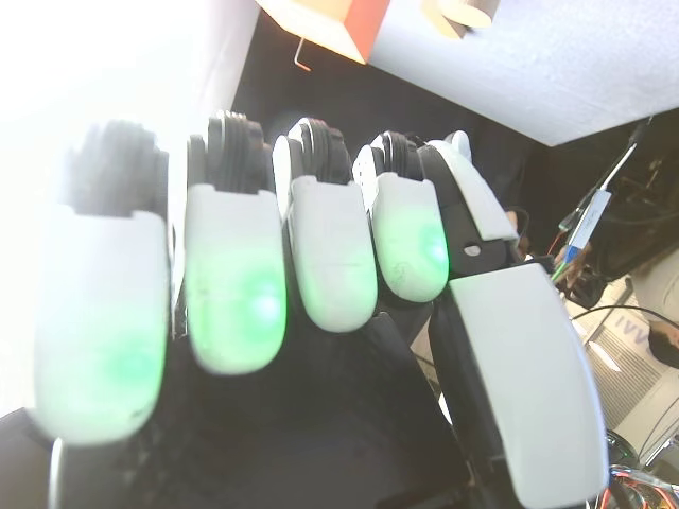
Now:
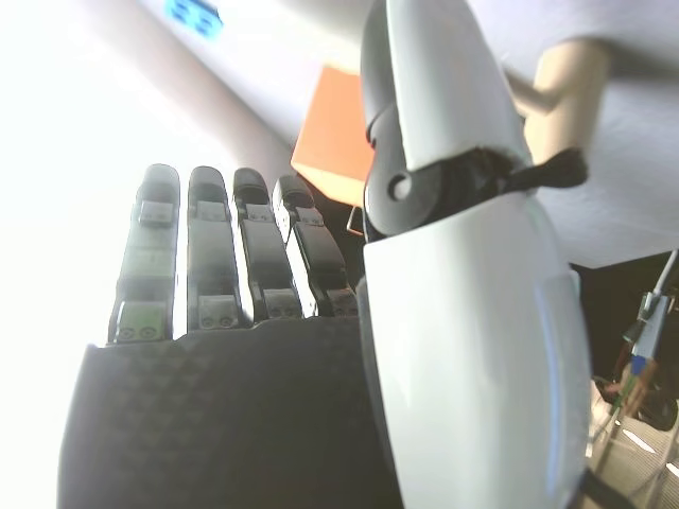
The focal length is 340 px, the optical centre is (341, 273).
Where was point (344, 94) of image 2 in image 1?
out of view
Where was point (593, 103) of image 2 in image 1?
out of view
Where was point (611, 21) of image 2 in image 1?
out of view
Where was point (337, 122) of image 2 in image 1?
out of view
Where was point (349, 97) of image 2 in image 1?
out of view
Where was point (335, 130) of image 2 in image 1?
out of view
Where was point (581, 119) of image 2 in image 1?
out of view
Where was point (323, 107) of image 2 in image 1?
out of view
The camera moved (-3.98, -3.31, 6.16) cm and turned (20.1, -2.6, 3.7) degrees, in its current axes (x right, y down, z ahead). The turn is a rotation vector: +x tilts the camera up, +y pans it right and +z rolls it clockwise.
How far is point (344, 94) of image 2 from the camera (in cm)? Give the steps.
Same point in image 1: out of view, so can't triangulate
Depth ≈ 26.9 cm
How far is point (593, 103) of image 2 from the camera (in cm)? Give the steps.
Same point in image 1: out of view, so can't triangulate
Depth ≈ 18.3 cm
